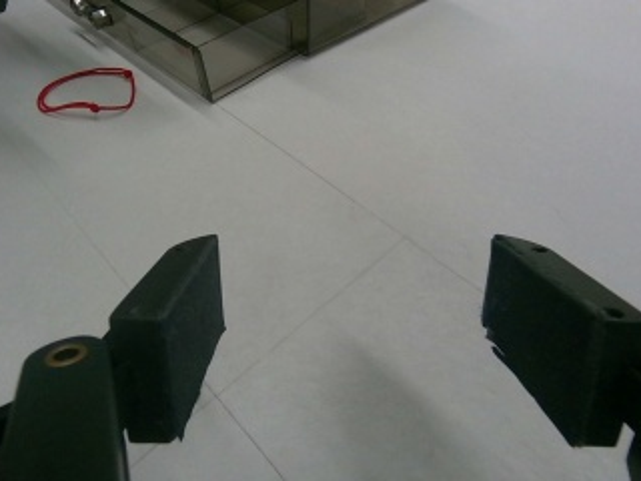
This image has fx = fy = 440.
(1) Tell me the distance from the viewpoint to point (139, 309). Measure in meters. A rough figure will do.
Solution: It's about 0.07 meters away.
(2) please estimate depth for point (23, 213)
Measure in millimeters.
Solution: Estimated at 181 millimeters.
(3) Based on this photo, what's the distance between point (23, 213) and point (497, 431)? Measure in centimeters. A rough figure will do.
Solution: Approximately 20 centimeters.
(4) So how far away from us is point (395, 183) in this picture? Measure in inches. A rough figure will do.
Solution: Looks like 8 inches.
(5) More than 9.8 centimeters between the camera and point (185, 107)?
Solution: yes
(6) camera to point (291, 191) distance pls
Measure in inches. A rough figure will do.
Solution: The depth is 8 inches.
